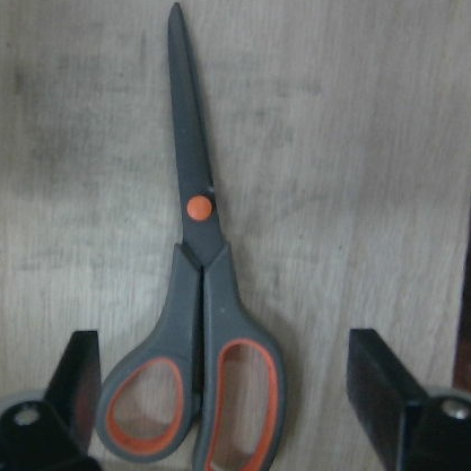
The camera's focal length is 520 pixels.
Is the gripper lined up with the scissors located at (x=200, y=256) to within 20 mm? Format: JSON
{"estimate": false}
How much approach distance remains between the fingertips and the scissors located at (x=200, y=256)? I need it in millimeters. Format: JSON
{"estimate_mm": 46}
